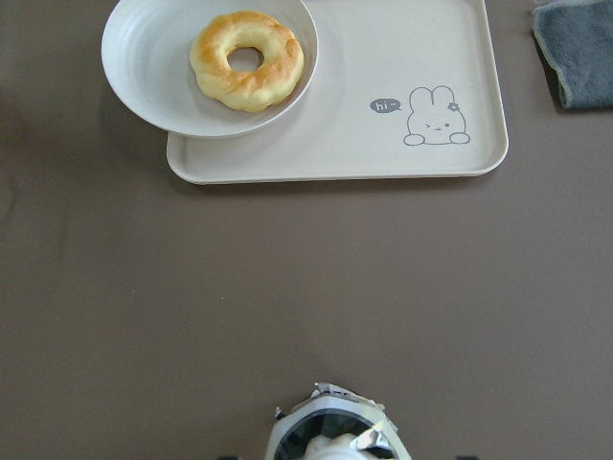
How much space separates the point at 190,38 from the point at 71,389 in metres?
0.338

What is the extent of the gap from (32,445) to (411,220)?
0.355m

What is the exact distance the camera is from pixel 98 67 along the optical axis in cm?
45.3

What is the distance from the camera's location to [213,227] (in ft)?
1.287

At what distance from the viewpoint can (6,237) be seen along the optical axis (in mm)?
400

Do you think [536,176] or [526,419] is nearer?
[526,419]

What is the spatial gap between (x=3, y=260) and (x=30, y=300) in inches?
1.91

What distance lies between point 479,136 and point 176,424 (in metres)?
0.355

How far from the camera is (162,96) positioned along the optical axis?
0.416 meters

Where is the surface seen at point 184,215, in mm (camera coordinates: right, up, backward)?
(-111, 12, -398)

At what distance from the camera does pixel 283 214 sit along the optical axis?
39.3cm

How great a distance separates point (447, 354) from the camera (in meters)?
0.349

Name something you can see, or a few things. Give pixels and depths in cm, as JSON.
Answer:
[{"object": "cream tray", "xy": [401, 57], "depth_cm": 43.6}]

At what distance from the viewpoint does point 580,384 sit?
0.337 m

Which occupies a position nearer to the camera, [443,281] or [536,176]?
[443,281]

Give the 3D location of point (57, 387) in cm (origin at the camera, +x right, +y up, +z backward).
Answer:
(-20.2, -12.8, -35.7)

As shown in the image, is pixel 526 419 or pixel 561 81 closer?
pixel 526 419

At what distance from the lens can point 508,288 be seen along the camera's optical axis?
363 mm
